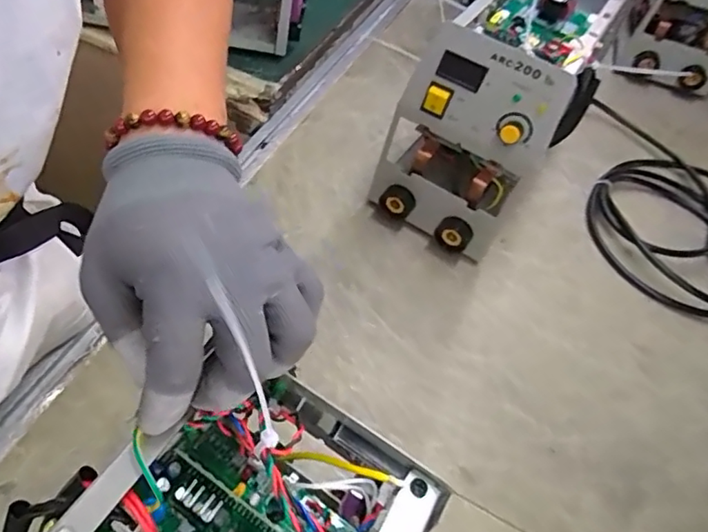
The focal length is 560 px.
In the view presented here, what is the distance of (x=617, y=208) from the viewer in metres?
0.749

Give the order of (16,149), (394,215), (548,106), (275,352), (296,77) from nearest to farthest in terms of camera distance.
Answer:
(275,352)
(16,149)
(548,106)
(394,215)
(296,77)

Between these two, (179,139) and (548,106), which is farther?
(548,106)

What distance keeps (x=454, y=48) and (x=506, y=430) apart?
35.6 centimetres

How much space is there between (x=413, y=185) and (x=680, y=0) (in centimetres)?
62.9

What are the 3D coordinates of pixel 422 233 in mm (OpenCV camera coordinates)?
(77, -42, 676)

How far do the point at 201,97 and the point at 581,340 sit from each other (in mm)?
490

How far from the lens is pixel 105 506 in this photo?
228 mm

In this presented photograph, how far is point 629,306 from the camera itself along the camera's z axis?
0.672 meters

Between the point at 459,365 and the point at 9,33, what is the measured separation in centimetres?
48.6

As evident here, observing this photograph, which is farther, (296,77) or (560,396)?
(296,77)

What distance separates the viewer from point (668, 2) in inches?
37.56

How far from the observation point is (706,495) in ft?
1.776

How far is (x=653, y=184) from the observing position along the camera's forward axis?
0.809 meters

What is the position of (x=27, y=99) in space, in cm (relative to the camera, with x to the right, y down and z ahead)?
(-16.1, -8.3, 25.1)

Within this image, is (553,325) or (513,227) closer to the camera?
(553,325)

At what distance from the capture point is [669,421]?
1.909ft

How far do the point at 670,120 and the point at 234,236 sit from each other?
3.023ft

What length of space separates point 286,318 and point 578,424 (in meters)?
0.417

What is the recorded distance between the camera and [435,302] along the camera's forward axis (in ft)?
2.089

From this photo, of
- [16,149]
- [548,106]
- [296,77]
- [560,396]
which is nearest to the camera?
[16,149]

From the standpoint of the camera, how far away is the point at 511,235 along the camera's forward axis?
720mm

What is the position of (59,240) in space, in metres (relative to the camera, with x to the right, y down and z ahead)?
(-0.244, -0.022, 0.434)
